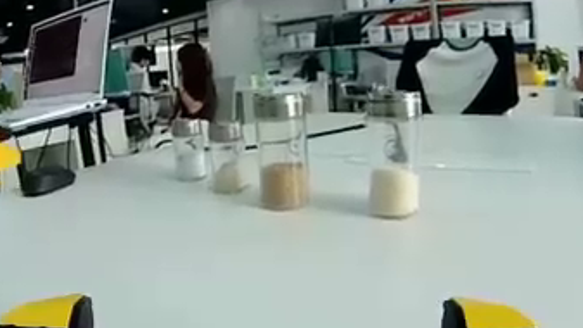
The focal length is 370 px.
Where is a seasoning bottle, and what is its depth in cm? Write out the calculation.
Position in the image: (281, 113)
Endpoints: (259, 153), (306, 149)
Size in pixels = √((306 - 259)² + (153 - 149)²) = 47 px
Physical size ≈ 4.9 cm
Distance = focal length · physical size / size in pixels = 370 · 4.9 / 47 = 38.6 cm
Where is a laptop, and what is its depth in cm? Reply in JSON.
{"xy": [66, 61], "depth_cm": 77.8}
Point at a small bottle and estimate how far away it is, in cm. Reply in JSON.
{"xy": [189, 140], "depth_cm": 51.4}
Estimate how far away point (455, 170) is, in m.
0.469
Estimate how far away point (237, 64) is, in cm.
622.7
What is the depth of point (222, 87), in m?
2.584
